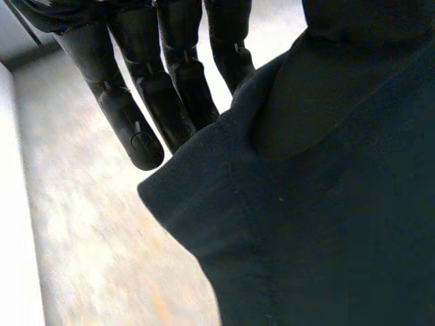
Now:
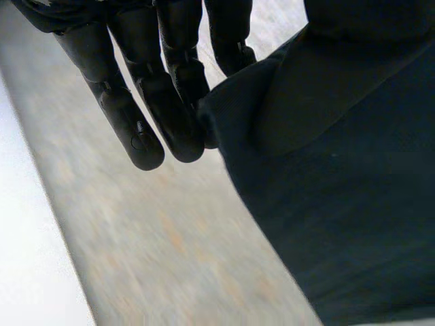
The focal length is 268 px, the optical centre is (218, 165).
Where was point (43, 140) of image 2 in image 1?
[43, 194]
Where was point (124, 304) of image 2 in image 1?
out of view
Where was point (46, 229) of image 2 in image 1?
[26, 291]
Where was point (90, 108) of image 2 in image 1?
[94, 165]
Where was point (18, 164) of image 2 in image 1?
[14, 218]
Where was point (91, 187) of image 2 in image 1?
[82, 246]
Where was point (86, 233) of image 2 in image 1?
[68, 298]
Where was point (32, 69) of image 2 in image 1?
[48, 126]
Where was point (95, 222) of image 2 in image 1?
[80, 286]
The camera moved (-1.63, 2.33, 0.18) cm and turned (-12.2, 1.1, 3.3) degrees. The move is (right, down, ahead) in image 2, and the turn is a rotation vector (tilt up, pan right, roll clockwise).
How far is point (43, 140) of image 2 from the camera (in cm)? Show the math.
Match in image 1: (43, 194)
Lens distortion: small
Without the rotation = (43, 194) rotated by (12.2, -1.1, -3.3) degrees = (37, 147)
Shift in y = 147 - 140 = 7 px, too small to triangulate
Estimated depth ≈ 77.5 cm
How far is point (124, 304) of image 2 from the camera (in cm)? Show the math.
Match in image 1: out of view, so can't triangulate
Estimated depth ≈ 55.0 cm
